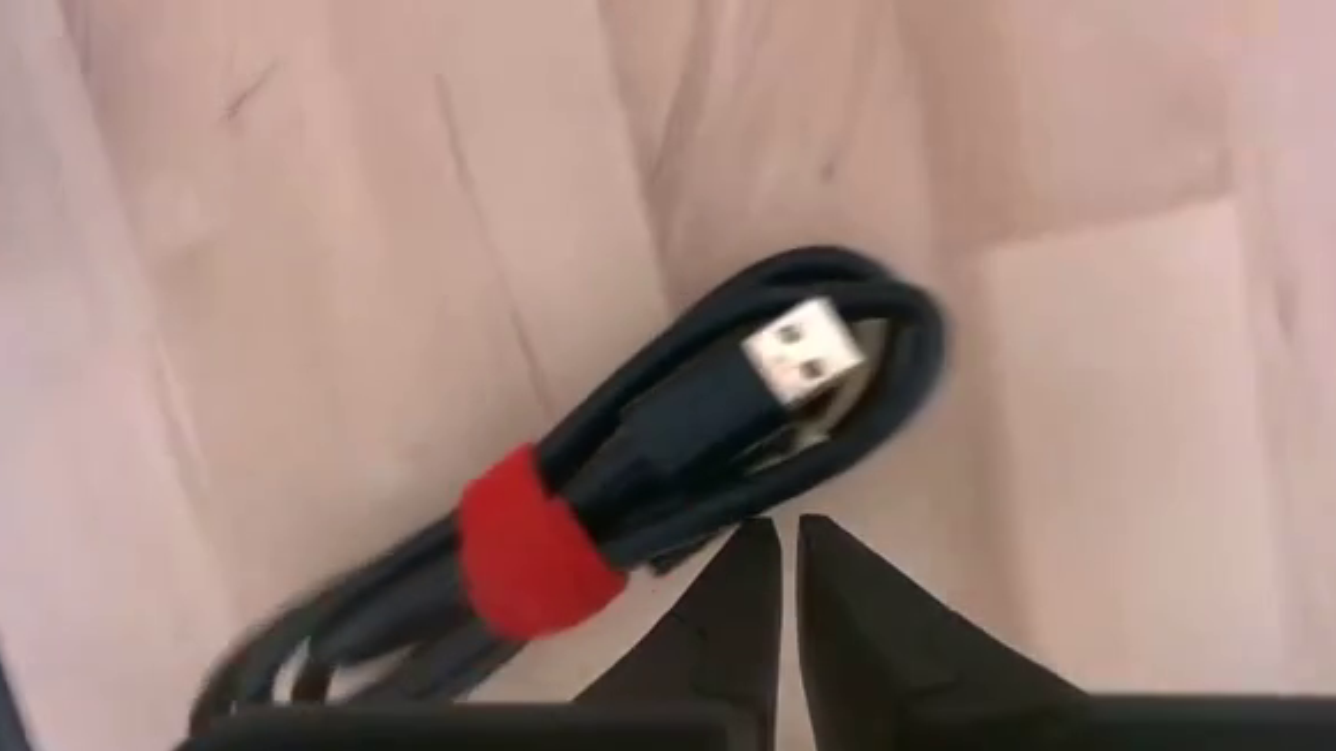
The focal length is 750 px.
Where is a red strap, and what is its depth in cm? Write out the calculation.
Pixel: (544, 583)
Endpoints: (472, 483), (571, 624)
Size in the image = √((571 − 472)² + (624 − 483)²) = 172 px
Actual size ≈ 2.7 cm
Distance = focal length × actual size ÷ size in the image = 750 × 2.7 ÷ 172 = 11.8 cm
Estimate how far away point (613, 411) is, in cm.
11.6
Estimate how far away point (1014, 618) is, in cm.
13.2
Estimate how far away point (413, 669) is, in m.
0.125
